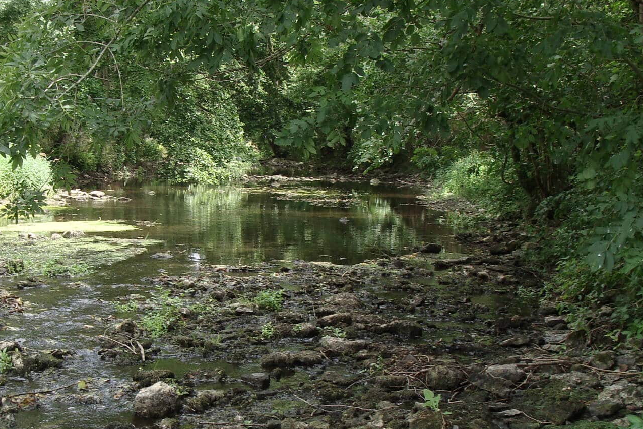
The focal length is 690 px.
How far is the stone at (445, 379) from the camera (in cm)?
569.1
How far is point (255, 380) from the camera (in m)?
5.922
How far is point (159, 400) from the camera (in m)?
5.281
